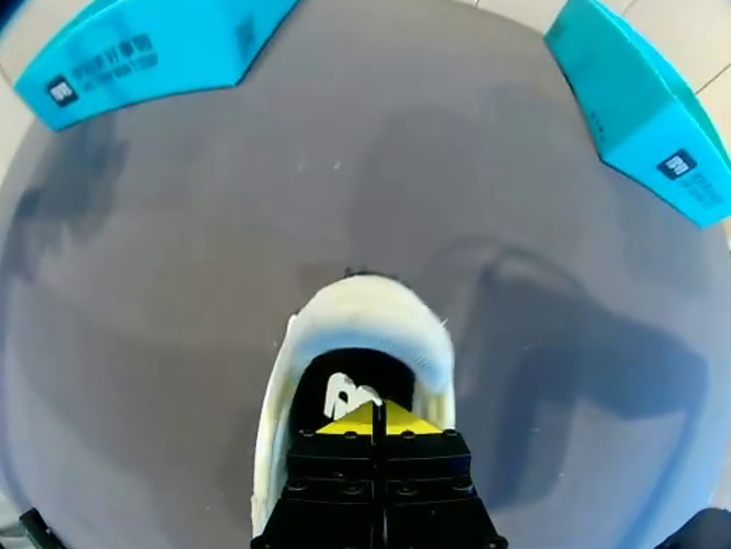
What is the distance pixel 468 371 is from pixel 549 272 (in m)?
0.11

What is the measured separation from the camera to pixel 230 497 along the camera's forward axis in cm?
14.7

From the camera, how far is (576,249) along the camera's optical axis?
21.5cm

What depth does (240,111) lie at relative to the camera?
0.22 metres

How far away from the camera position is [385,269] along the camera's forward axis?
0.20m

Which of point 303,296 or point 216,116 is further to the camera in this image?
point 216,116

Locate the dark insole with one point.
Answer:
(340, 391)

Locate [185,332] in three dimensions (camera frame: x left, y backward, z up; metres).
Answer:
(0.125, -0.174, -0.038)

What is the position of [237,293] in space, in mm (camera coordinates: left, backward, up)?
(85, -183, -12)

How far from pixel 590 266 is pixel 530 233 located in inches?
2.96

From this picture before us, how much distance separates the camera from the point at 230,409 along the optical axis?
16.4cm

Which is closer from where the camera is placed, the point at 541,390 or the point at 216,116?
the point at 541,390

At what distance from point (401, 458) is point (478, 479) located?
0.15 metres

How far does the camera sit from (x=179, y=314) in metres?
0.18

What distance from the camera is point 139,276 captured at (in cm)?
17.9

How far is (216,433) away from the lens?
159mm

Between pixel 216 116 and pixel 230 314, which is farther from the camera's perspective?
pixel 216 116

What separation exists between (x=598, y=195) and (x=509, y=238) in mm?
152

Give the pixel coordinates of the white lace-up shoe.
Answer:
[361, 348]
